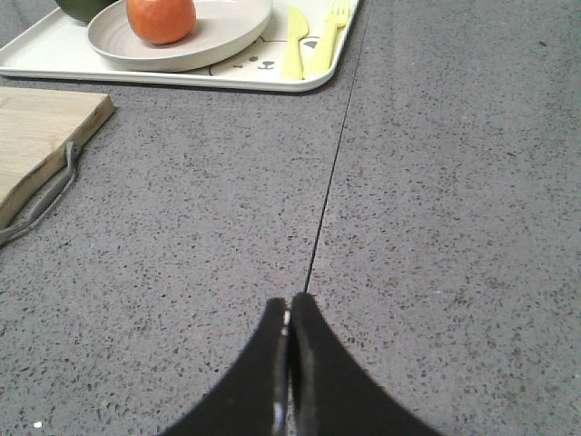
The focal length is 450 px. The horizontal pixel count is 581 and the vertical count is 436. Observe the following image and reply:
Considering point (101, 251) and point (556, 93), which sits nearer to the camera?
point (101, 251)

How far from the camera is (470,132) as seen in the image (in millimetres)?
350

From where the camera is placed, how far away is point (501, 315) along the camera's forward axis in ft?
0.784

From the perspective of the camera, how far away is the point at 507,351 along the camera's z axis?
0.225 meters

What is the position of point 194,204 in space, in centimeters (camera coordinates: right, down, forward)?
(-6.6, -0.2, 31.8)

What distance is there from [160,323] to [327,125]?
20.6cm

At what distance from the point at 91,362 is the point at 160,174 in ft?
0.494

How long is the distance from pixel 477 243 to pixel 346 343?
0.345 feet

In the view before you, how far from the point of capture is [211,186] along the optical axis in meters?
0.331

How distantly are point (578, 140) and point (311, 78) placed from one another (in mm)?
217

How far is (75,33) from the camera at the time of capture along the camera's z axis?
1.780ft

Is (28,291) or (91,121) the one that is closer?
(28,291)

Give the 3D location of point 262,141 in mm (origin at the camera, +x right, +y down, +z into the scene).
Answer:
(-20, -54, 364)

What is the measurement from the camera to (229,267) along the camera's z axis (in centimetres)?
27.7

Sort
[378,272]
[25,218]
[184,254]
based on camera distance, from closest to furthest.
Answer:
[378,272]
[184,254]
[25,218]

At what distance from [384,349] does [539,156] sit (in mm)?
193

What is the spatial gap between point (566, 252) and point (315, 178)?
0.163m

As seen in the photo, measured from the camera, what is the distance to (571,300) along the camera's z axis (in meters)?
0.241

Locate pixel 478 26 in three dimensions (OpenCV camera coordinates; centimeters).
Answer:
(19.9, -18.8, 47.0)

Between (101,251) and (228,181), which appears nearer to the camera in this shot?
(101,251)

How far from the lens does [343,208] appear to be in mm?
303

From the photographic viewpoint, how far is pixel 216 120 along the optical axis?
15.43 inches

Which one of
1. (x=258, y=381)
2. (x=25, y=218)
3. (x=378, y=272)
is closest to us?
(x=258, y=381)
